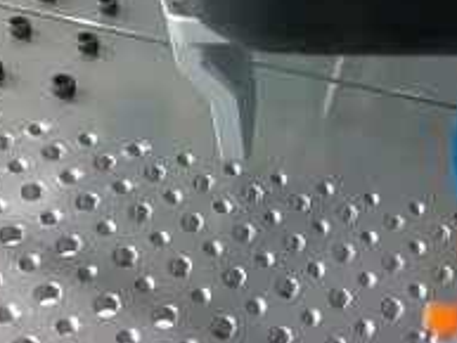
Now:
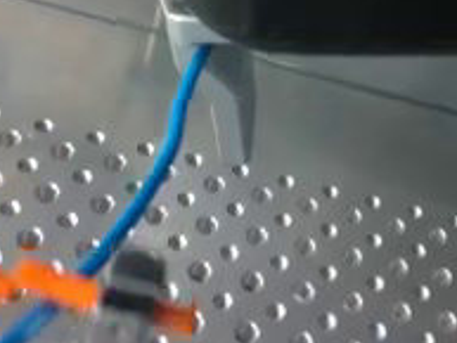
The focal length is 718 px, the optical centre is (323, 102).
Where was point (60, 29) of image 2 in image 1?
hidden
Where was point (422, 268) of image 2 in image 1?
out of view
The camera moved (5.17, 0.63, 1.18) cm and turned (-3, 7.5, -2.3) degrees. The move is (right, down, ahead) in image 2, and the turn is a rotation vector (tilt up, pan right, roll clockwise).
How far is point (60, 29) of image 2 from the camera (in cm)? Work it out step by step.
Same point in image 1: hidden, so can't triangulate
Depth by eye ≈ 32.2 cm
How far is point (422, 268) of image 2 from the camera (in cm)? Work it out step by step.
Same point in image 1: out of view, so can't triangulate
Depth by eye ≈ 29.6 cm
